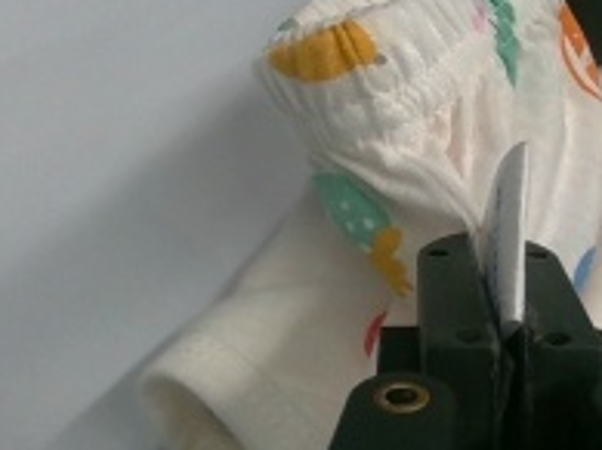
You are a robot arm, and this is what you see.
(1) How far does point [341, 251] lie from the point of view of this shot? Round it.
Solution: 6 in
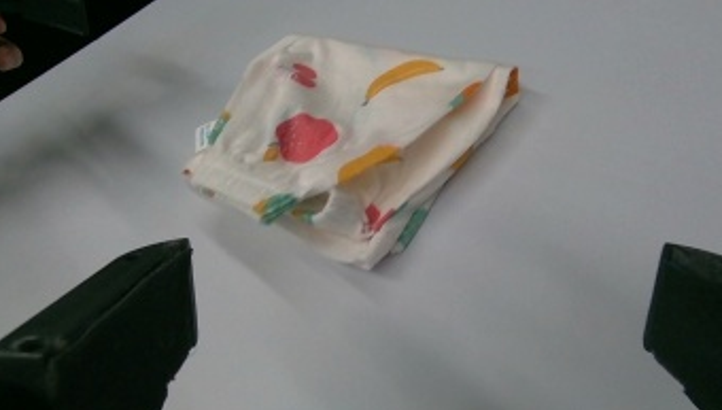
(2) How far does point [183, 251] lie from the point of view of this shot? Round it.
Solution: 3 in
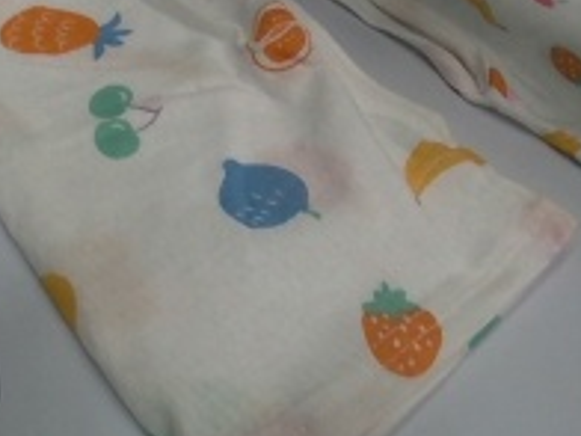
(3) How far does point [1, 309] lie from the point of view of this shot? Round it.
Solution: 6 in
